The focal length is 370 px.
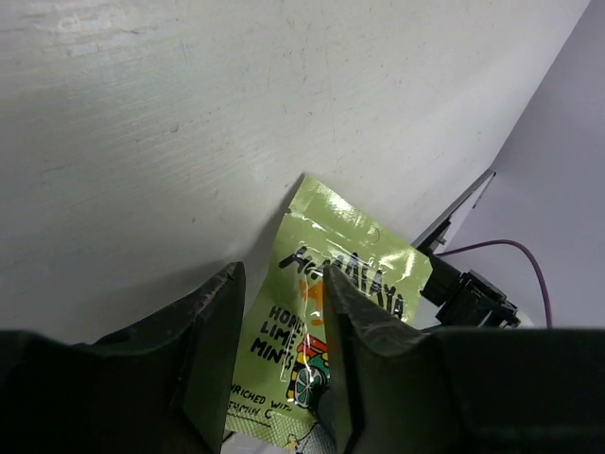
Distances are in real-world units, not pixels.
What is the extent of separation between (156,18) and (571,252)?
2.633ft

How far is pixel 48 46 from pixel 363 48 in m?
0.107

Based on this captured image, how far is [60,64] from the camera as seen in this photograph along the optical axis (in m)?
0.067

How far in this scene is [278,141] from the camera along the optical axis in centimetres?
13.1

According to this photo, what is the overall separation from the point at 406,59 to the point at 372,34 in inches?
1.57

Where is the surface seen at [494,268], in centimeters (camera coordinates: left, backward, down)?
(-43.3, -80.0, 8.1)

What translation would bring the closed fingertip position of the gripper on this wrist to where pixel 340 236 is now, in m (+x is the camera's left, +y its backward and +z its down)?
(-0.027, -0.027, -0.014)

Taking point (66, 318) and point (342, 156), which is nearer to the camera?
point (66, 318)

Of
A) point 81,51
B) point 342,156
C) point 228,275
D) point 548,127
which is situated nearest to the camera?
point 81,51

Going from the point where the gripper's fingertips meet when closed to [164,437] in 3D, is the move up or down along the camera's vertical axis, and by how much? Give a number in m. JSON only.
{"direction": "down", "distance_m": 0.022}

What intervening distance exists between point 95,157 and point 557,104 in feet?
2.273

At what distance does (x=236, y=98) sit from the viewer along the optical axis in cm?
10.4

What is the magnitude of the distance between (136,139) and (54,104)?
0.065 ft

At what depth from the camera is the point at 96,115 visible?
0.077 meters

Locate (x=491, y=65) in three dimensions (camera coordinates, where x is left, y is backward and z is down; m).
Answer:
(-0.151, -0.282, -0.127)

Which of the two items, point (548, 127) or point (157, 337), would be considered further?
point (548, 127)

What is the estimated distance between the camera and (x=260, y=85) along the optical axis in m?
0.108

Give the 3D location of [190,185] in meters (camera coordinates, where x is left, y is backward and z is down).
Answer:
(0.031, -0.110, -0.013)

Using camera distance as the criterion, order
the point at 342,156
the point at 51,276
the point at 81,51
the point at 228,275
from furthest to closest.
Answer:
the point at 342,156 > the point at 228,275 > the point at 51,276 > the point at 81,51

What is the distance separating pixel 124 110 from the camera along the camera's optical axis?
0.081 m

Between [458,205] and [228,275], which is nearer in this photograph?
[228,275]

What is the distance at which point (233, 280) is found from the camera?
12.6cm

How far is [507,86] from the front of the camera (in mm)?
368

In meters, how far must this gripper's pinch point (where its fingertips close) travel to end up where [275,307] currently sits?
0.019

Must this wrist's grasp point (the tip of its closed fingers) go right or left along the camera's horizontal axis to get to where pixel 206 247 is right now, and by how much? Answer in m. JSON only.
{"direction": "left", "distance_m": 0.027}

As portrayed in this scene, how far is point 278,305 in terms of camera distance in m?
0.159

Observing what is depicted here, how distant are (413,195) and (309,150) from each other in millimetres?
204
